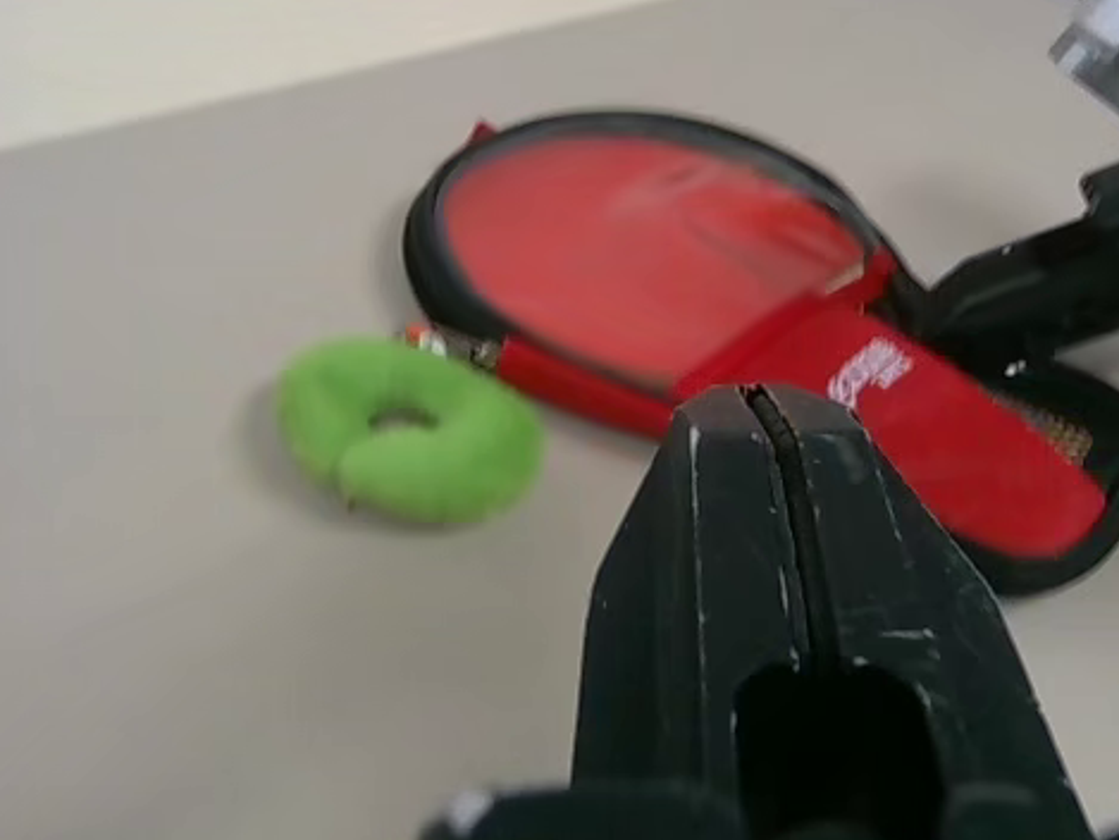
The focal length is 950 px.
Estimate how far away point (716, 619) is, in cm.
6.1
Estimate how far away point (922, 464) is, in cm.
27.4
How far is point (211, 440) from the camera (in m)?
0.28
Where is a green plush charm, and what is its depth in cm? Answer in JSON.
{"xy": [394, 425], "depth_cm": 27.1}
